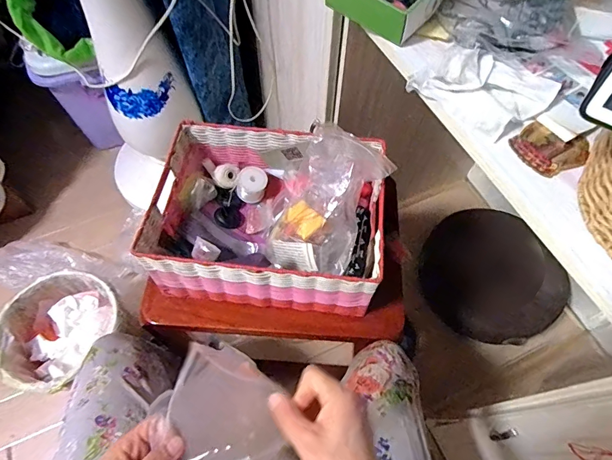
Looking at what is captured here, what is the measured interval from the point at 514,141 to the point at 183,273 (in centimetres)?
45.9

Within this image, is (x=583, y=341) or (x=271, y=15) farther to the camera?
(x=583, y=341)

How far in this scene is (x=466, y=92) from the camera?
443 mm

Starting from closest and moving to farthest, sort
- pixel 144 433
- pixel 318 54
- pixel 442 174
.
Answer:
pixel 144 433, pixel 318 54, pixel 442 174

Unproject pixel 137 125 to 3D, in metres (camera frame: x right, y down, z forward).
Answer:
(-0.447, -0.278, 1.048)

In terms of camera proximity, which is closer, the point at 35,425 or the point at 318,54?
the point at 318,54

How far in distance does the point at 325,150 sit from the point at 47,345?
0.803 metres

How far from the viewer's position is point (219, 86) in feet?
3.559

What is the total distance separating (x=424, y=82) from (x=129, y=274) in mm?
1029

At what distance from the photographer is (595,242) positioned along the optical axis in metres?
0.366

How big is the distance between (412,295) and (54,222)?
1.187 m

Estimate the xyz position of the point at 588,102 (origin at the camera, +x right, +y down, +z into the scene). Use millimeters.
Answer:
(205, -92, 286)

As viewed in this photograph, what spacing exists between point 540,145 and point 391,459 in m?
0.403

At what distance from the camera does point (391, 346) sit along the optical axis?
59.4 cm

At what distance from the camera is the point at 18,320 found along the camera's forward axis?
90.4 cm

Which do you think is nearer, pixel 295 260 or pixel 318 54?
pixel 295 260

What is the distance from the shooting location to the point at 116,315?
85.9 cm

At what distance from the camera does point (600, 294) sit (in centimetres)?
34.9

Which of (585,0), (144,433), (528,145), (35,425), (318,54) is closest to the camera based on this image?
(144,433)

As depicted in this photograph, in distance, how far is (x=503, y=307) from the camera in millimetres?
1044

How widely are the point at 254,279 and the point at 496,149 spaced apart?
346 mm

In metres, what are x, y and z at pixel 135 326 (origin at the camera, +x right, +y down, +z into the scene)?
(-0.387, 0.219, 0.897)

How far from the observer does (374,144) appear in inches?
25.50
